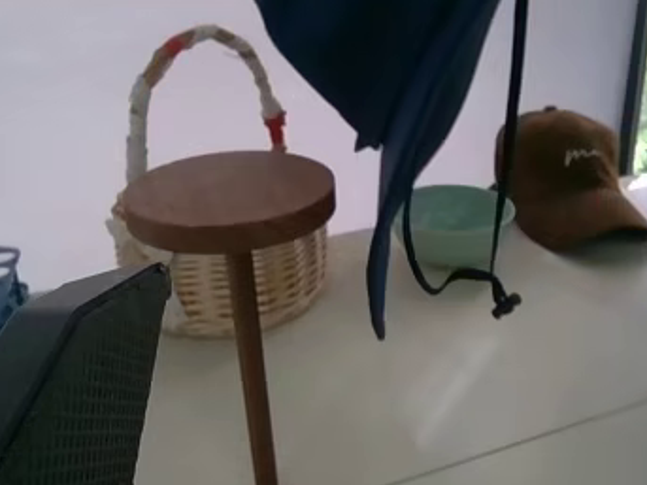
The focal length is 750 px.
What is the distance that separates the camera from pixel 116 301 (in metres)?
0.085

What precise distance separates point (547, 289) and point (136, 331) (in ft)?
2.081

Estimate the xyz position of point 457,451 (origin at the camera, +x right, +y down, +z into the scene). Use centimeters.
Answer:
(9.0, 14.1, 49.6)

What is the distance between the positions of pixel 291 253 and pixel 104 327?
0.542 m

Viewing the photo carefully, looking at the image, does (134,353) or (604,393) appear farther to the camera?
(604,393)

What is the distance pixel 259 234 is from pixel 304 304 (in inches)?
15.17

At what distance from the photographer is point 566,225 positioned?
0.749 metres

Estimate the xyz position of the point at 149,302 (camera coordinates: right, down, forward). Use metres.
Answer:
(-0.022, 0.008, 0.097)

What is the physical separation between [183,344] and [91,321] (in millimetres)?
560

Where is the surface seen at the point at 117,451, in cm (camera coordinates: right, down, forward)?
(-2.3, 2.4, 8.5)

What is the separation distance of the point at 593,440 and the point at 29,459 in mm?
493

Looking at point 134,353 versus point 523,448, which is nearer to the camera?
point 134,353

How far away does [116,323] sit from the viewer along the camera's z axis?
0.085 meters

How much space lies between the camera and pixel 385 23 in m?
0.293

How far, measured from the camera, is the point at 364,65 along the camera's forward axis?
30.5 cm

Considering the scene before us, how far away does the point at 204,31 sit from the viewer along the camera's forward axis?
0.595 m

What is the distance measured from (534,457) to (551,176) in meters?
0.385

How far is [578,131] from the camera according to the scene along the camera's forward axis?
2.614 feet

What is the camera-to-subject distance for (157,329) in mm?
99

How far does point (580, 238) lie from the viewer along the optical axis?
73.7 cm
